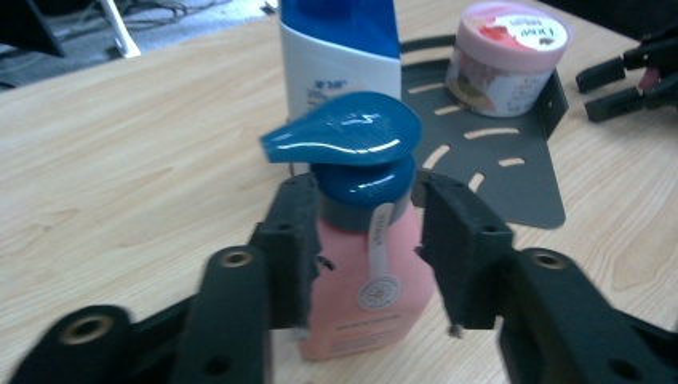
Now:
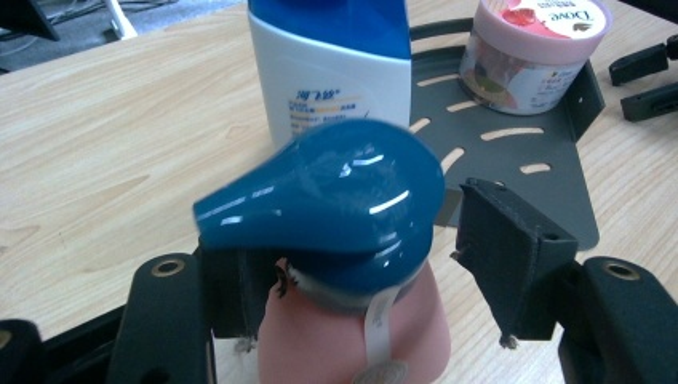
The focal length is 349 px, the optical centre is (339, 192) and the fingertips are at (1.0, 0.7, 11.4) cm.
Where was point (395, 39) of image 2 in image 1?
[388, 41]
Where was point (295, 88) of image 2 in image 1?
[313, 79]
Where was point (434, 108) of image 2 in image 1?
[423, 111]
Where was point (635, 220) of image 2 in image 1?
[597, 204]
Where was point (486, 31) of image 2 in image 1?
[467, 45]
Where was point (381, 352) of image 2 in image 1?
[380, 268]
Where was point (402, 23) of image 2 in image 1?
[393, 29]
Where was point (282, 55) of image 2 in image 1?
[305, 53]
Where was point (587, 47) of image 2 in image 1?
[552, 57]
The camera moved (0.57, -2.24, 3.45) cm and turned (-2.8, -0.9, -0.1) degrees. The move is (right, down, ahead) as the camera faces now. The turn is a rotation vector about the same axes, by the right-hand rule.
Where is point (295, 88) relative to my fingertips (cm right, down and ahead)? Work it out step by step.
Same point in image 1: (313, 79)
Lens distortion: small
Corrected for the turn = (313, 79) rotated by (2.8, 0.9, 0.1) degrees = (318, 60)
Shift in y = 60 - 88 = -28 px
Pixels from centre = 60 - 192 = -132 px
Depth = (focal length * move down - pixels from centre * move ahead) / shift = (349 * (-2.24) - (-132) * 3.45) / (-28) = (-781.76 - (-455.4)) / (-28) = -326.36 / (-28) = 11.7 cm
Right of the camera = (x - centre x) * depth / focal length = (295 - 339) * 11.7 / 349 = -1.5 cm
Down from the camera = (y - centre y) * depth / focal length = (88 - 192) * 11.7 / 349 = -3.5 cm
Offset = (right, down, depth) - fingertips = (-1.5, -3.5, 11.7) - (1.0, 0.7, 11.4) = (-2.5, -4.2, 0.3) cm
Is that point where the fingertips would close? no
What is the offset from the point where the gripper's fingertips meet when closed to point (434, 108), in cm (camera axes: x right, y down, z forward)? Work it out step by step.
Same point in image 1: (423, 111)
Lens distortion: small
Corrected for the turn = (423, 111) rotated by (2.8, 0.9, 0.1) degrees = (430, 93)
Shift in y = 93 - 108 = -15 px
Pixels from centre = 93 - 192 = -99 px
Depth = (focal length * move down - pixels from centre * move ahead) / shift = (349 * (-2.24) - (-99) * 3.45) / (-15) = (-781.76 - (-341.55)) / (-15) = -440.21 / (-15) = 29.3 cm
Right of the camera = (x - centre x) * depth / focal length = (434 - 339) * 29.3 / 349 = 8.0 cm
Down from the camera = (y - centre y) * depth / focal length = (108 - 192) * 29.3 / 349 = -7.1 cm
Offset = (right, down, depth) - fingertips = (8.0, -7.1, 29.3) - (1.0, 0.7, 11.4) = (7.0, -7.8, 17.9) cm
Is that point where the fingertips would close? no
